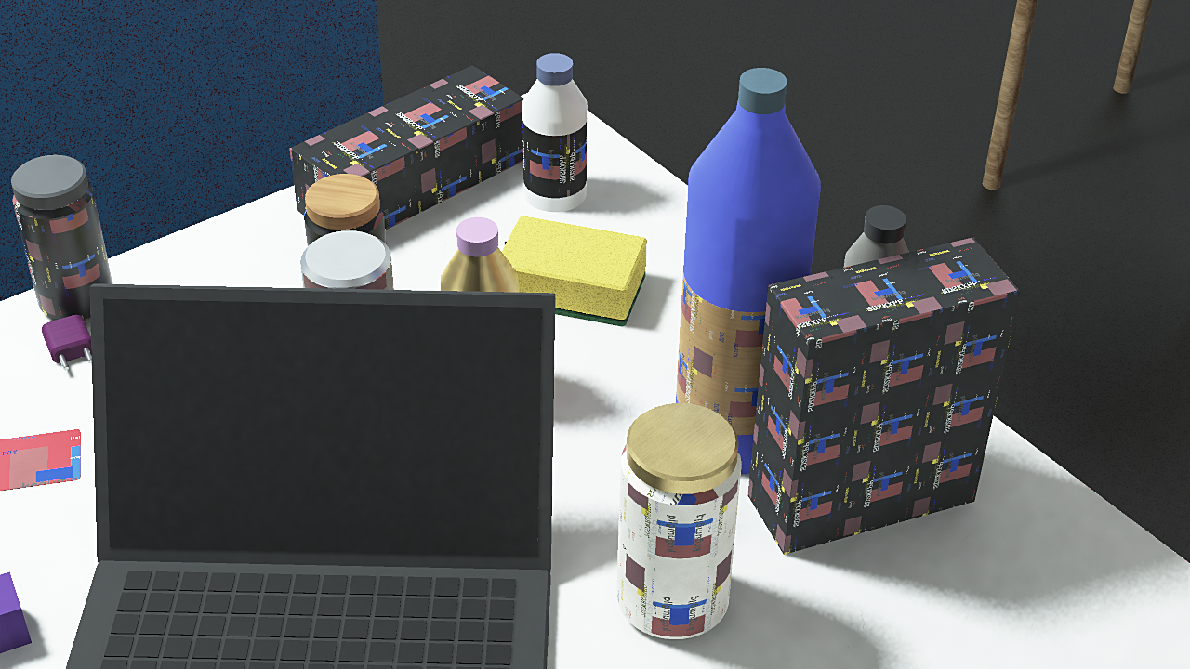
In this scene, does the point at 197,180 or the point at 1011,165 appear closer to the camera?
the point at 197,180

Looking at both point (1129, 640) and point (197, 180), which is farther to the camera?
point (197, 180)

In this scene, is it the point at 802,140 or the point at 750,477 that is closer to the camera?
the point at 750,477

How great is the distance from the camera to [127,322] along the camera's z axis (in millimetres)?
1191

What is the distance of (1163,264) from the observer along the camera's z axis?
2605 mm

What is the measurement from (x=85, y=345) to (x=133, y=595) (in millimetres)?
268

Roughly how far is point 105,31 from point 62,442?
60.0 cm

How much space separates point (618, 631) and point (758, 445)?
164 millimetres

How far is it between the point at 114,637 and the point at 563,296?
1.477 ft

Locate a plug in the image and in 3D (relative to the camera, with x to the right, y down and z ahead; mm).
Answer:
(67, 339), at (-409, 4, 1384)

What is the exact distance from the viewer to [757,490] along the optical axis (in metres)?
1.267

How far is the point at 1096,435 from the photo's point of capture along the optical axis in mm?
2330

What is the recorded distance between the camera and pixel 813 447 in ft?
3.883

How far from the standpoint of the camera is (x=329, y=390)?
47.14 inches

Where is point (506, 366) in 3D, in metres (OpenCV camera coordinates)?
(-0.059, 0.021, 1.194)

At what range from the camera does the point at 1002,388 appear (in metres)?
2.396

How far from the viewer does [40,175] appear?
1.361 metres

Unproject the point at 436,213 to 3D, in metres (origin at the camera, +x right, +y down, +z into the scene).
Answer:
(-0.137, -0.105, 1.542)
